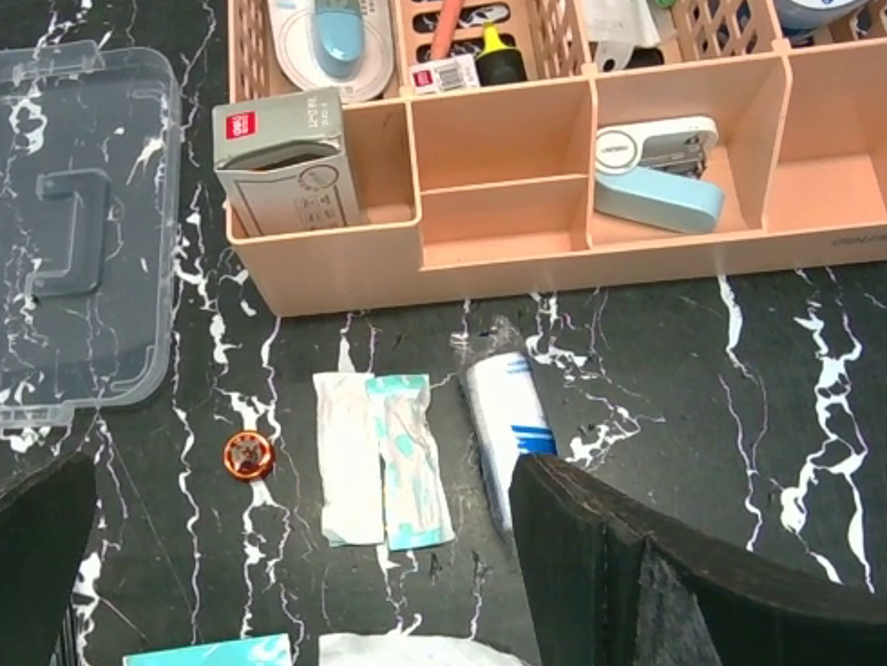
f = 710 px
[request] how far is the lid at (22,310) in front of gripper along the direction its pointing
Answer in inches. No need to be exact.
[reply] 9
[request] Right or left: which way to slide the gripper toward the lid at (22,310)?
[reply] left
